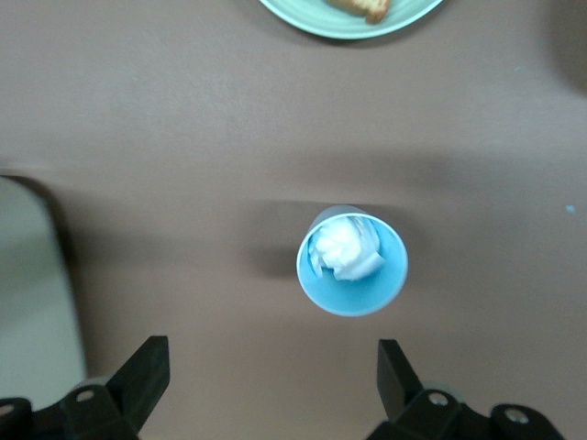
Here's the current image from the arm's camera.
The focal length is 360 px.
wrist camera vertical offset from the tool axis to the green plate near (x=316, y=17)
21.2 centimetres up
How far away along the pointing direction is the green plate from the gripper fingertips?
around 12.8 centimetres
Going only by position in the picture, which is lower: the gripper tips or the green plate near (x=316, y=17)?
the gripper tips
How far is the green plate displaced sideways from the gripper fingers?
2.6 centimetres right
